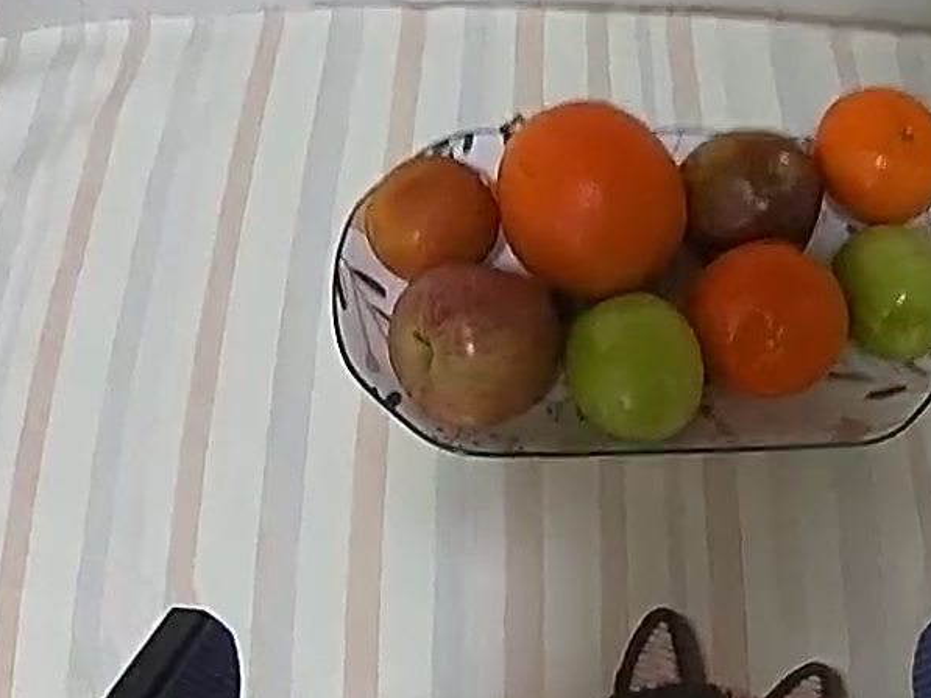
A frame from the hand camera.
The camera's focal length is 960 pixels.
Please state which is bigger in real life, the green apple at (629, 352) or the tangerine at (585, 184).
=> The tangerine
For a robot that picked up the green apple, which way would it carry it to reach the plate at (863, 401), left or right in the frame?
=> Right
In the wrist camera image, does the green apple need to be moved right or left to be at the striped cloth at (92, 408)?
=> Left
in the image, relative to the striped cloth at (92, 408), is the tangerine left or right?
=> Right
